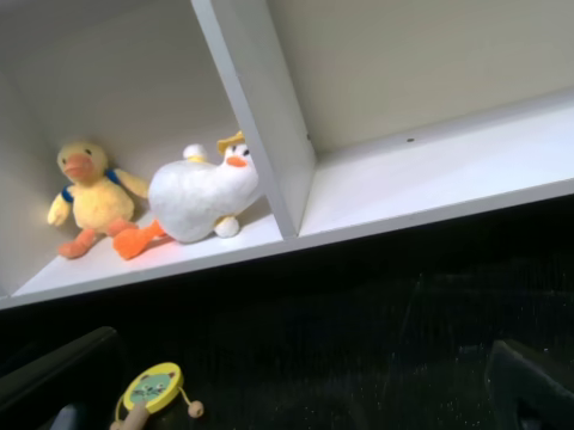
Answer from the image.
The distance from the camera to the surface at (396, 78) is 453 mm.
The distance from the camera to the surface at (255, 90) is 330 mm.
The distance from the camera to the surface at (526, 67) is 427 mm.
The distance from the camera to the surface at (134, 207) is 526 mm.
